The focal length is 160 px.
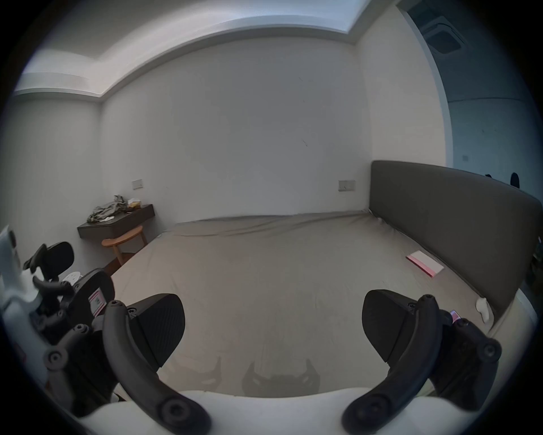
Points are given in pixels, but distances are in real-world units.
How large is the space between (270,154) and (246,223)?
0.625 meters

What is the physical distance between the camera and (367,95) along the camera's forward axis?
107.3 cm

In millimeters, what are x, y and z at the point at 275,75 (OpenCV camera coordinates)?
(39, -1264, 1061)

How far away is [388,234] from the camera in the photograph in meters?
0.945

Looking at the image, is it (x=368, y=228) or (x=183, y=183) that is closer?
(x=368, y=228)

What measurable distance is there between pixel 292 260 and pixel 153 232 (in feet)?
5.536

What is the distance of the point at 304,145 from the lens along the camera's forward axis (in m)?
1.278

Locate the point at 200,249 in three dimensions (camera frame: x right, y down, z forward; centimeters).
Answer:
(-45.8, 20.6, 96.6)

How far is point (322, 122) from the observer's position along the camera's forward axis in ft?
3.949

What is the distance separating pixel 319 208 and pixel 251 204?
0.625 metres

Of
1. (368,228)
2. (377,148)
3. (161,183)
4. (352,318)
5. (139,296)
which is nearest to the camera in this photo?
(352,318)

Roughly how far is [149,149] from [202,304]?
1.618 metres

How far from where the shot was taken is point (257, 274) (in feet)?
2.361

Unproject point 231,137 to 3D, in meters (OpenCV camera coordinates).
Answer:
(-0.346, -0.694, 1.260)

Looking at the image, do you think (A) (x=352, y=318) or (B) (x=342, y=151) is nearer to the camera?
(A) (x=352, y=318)

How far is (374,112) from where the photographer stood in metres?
1.079

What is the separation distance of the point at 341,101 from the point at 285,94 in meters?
0.512

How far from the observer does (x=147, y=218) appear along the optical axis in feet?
4.487

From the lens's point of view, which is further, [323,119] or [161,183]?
[161,183]

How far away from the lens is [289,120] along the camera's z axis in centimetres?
120.8

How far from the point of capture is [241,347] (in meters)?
0.381

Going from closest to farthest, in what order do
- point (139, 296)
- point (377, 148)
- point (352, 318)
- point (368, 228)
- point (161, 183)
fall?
point (352, 318), point (139, 296), point (368, 228), point (377, 148), point (161, 183)

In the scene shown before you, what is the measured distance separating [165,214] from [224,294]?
134.8 cm
